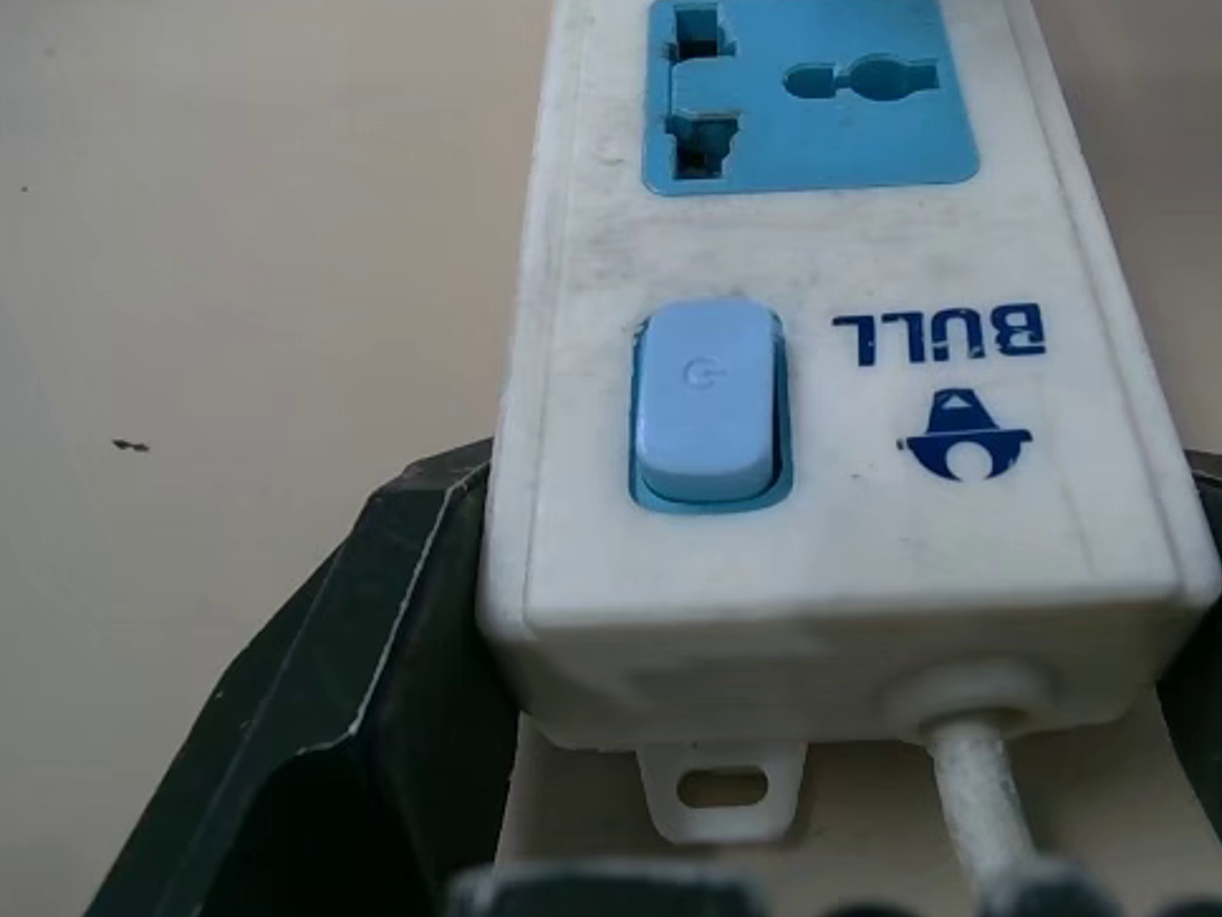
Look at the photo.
Depth reading at the blue switch at pixel (705, 402)? Measure in mm. -> about 75 mm
The blue switch at pixel (705, 402): how wide? Measure in mm. -> about 12 mm
